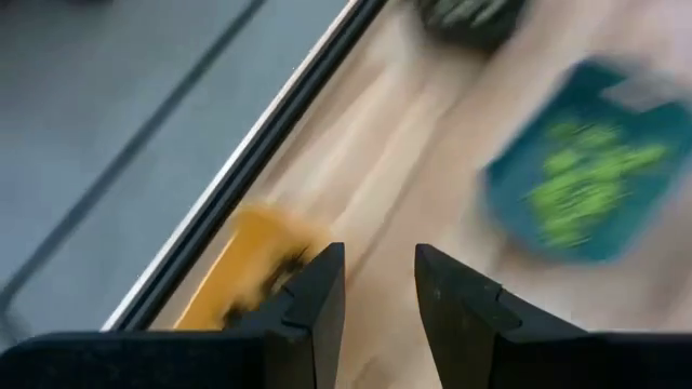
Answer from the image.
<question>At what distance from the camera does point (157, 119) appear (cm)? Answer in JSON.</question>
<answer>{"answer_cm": 151.1}</answer>
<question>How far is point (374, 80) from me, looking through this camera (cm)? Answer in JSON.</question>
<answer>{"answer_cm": 36.7}</answer>
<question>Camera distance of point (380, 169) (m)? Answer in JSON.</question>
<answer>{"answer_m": 0.334}</answer>
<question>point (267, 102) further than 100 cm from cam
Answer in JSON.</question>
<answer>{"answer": true}</answer>
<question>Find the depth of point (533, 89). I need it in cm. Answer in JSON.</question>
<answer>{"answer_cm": 33.2}</answer>
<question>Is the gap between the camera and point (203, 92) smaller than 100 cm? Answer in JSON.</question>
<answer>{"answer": false}</answer>
